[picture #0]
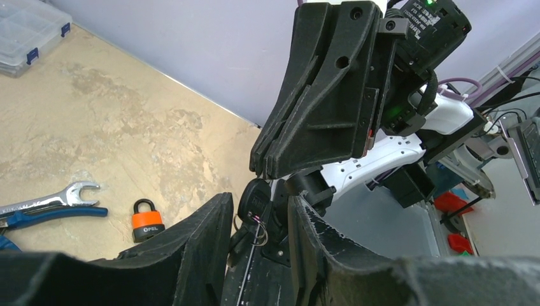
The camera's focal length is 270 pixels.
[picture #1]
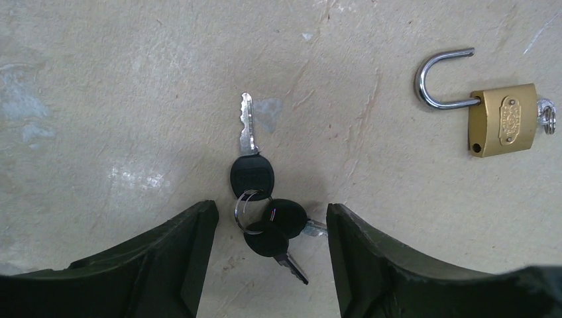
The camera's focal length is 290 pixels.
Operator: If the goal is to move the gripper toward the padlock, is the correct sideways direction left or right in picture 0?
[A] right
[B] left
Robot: [B] left
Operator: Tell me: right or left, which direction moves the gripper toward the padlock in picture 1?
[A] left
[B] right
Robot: [B] right
